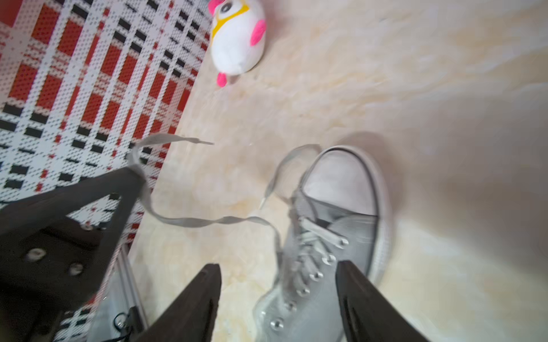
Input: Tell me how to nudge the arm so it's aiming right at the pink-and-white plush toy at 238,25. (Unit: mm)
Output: Move the gripper 62 mm to the left and 141 mm up.
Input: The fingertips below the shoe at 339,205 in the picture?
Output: Yes.
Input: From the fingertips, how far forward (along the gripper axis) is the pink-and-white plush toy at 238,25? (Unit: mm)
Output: 302 mm in the pointing direction.
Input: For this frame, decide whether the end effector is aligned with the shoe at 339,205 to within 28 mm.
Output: No.
